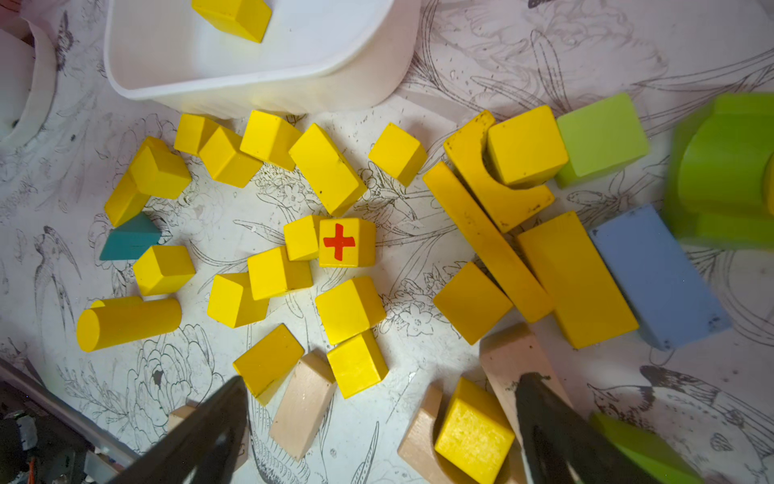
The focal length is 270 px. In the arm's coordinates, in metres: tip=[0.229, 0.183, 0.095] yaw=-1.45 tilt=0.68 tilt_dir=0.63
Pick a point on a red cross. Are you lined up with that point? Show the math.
Red cross: at (346, 242)
Going straight down, the gripper lands at: (431, 337)
Error right in the picture ≈ -0.045 m
Error up in the picture ≈ 0.056 m
Picture right, in the arm's axes = (cos(yaw), sin(yaw)) = (cos(-1.45), sin(-1.45)) = (0.121, -0.993)
Picture up, in the arm's axes = (-sin(yaw), cos(yaw)) = (0.993, 0.121)
Move = error right × picture right + error up × picture up = -0.045 × (0.121, -0.993) + 0.056 × (0.993, 0.121) = (0.050, 0.051) m
Goal = tip + move = (0.229, 0.183) + (0.050, 0.051) = (0.279, 0.234) m
Length of the move = √(0.050² + 0.051²) = 0.071 m
Lined up (within 0.02 m)? 0.071 ≥ 0.02, so no
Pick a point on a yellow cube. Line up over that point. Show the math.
Yellow cube: at (476, 431)
Going straight down, the gripper lands at: (431, 337)
Error right in the picture ≈ 0.028 m
Error up in the picture ≈ -0.036 m
Picture right, in the arm's axes = (cos(yaw), sin(yaw)) = (cos(-1.45), sin(-1.45)) = (0.121, -0.993)
Picture up, in the arm's axes = (-sin(yaw), cos(yaw)) = (0.993, 0.121)
Move = error right × picture right + error up × picture up = 0.028 × (0.121, -0.993) + (-0.036) × (0.993, 0.121) = (-0.032, -0.032) m
Goal = tip + move = (0.229, 0.183) + (-0.032, -0.032) = (0.197, 0.151) m
Length of the move = √((-0.032)² + (-0.032)²) = 0.045 m
Lined up before the move (within 0.02 m)? 0.045 ≥ 0.02, so no
